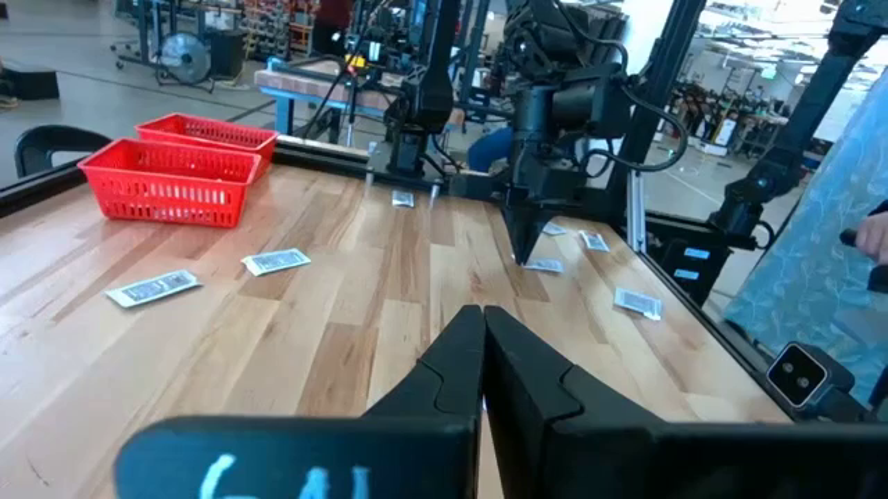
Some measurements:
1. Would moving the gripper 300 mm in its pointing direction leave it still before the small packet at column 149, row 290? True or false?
False
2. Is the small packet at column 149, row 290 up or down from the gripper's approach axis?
Down
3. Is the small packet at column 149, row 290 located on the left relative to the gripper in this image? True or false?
True
